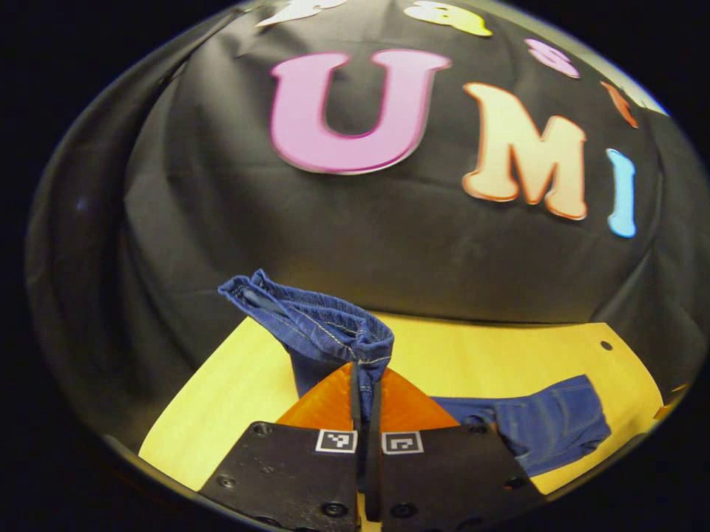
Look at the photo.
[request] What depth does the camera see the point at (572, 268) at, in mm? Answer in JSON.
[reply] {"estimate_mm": 382}
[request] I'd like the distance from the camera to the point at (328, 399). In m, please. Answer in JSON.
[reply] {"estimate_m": 0.093}
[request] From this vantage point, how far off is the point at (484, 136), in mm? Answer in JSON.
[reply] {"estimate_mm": 291}
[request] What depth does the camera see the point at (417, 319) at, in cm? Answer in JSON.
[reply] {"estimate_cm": 51.4}
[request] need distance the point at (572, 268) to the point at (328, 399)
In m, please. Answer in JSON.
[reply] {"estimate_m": 0.604}
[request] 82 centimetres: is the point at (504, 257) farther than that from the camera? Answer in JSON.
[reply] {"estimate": false}
